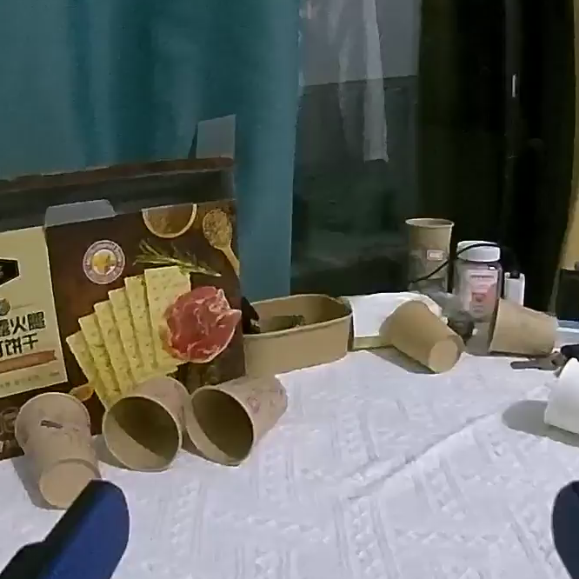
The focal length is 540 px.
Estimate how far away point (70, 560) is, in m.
0.080
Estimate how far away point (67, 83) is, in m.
0.484
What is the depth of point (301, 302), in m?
0.734
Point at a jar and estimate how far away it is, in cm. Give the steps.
Pixel: (476, 256)
Endpoints: (478, 241), (478, 323)
Size in pixels = 323 − 241 = 82 px
True size ≈ 12.4 cm
Depth = focal length × true size / size in pixels = 540 × 12.4 / 82 = 81.7 cm
